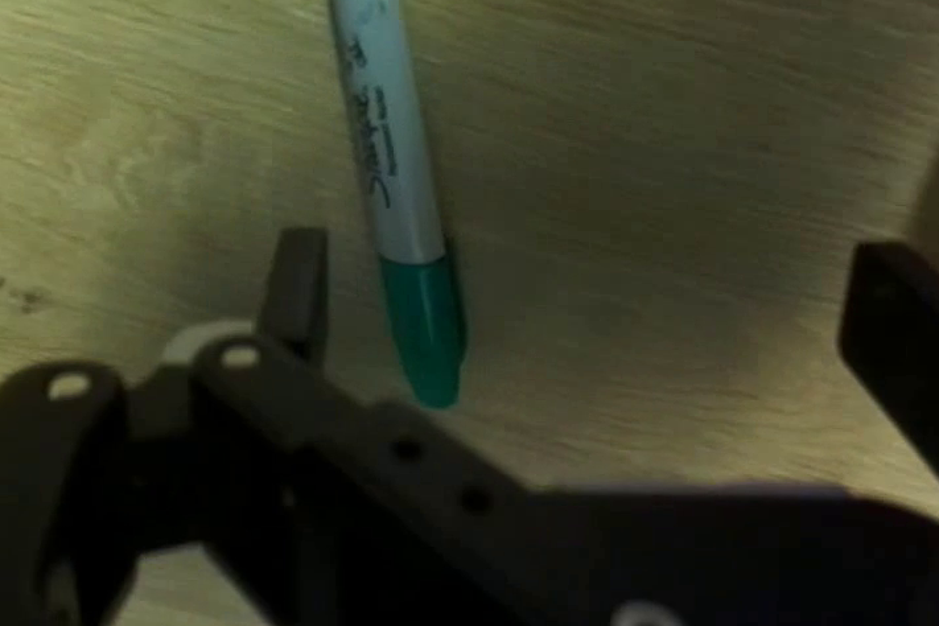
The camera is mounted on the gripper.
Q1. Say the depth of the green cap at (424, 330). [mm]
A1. 270

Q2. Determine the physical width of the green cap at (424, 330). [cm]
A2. 2.0

